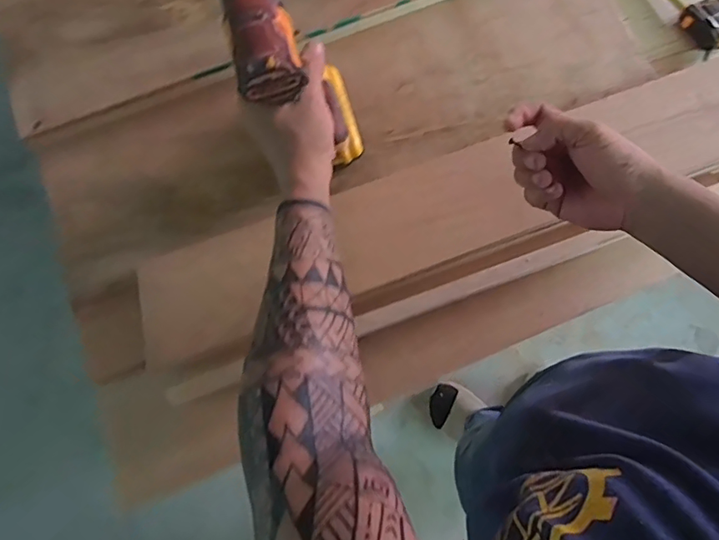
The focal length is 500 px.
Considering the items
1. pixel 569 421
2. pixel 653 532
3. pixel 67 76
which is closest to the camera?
pixel 653 532

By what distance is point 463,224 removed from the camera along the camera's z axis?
557 mm

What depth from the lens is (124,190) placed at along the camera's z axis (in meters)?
0.644

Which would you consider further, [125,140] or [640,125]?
[125,140]

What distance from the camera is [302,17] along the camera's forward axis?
61.3 cm

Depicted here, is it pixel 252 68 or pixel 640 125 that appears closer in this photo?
pixel 252 68

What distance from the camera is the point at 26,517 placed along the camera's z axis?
1670 mm

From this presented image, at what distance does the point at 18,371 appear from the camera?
1.790m

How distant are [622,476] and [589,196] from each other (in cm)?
24.1

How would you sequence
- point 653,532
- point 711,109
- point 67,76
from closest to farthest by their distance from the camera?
point 653,532 → point 711,109 → point 67,76

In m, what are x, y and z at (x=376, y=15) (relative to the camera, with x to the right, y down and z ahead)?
(0.022, -0.325, 0.616)

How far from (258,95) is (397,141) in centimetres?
22.5

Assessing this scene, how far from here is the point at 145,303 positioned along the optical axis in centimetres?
58.0

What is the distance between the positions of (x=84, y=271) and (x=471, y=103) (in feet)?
1.602

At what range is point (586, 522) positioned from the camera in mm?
226

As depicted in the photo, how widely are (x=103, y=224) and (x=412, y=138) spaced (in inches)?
14.89

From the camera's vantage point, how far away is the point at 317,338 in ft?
1.279

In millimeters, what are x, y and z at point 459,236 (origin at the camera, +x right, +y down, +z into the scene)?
(115, -39, 555)

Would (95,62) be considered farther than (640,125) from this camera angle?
Yes

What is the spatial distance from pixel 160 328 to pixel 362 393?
272 mm

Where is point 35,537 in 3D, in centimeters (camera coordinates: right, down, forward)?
(-89.8, 74.2, 165.5)

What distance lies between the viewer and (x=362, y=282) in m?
0.547

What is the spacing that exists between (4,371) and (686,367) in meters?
1.962
